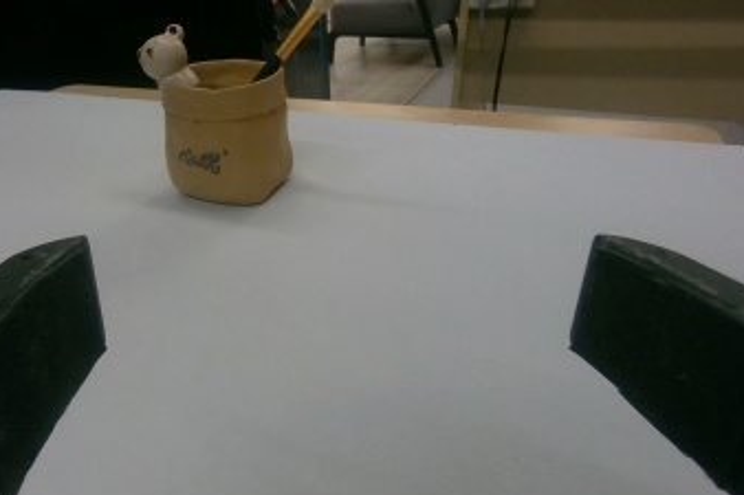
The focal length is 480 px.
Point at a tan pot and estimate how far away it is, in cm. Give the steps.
Location: (227, 146)
Opposite edges: (165, 135), (286, 129)
Apparent size = sqrt((286 - 165)**2 + (135 - 129)**2) = 121 px
Physical size ~ 7.8 cm
Depth = focal length * physical size / apparent size = 480 * 7.8 / 121 = 30.9 cm
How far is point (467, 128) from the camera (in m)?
0.397
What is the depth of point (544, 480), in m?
0.146
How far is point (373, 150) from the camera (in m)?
0.374
